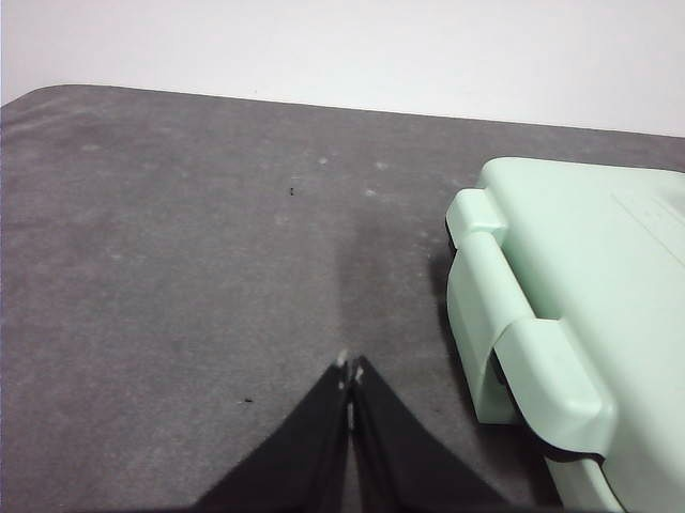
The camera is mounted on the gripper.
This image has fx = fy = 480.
<question>need distance pixel (521, 309) to pixel (407, 319)
Measure in millimetres. Digits only.</question>
<answer>107</answer>
<question>camera to pixel (55, 372) distance pls
Measure in millimetres. Digits only.</question>
<answer>256</answer>
<question>what depth is pixel (344, 295) at
Measure in millimetres. Digits only.</question>
<answer>333</answer>
